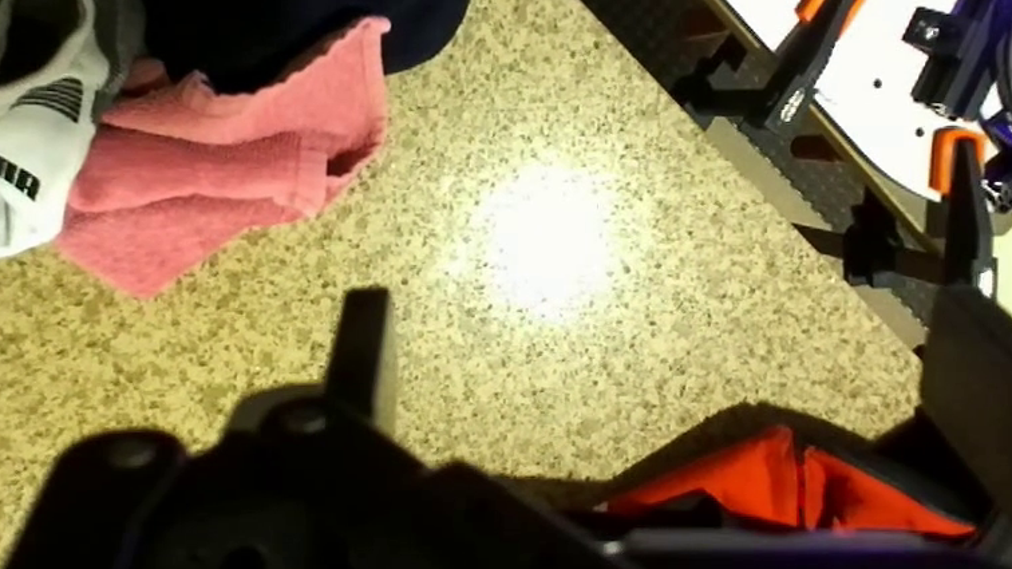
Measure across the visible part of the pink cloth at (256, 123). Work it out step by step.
Real size ≈ 16.7 cm
Edge pixels: (66, 219), (380, 61)
Size in the image = sqrt((380 - 66)^2 + (219 - 61)^2) = 352 px
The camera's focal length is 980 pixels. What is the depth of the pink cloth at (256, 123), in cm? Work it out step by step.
Distance = focal length * real size / size in the image = 980 * 16.7 / 352 = 46.5 cm
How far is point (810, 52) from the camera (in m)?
0.521
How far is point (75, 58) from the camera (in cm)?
39.2
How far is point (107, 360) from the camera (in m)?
0.503
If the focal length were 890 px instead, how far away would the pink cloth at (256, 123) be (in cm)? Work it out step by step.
Distance = focal length * real size / size in the image = 890 * 16.7 / 352 = 42.2 cm
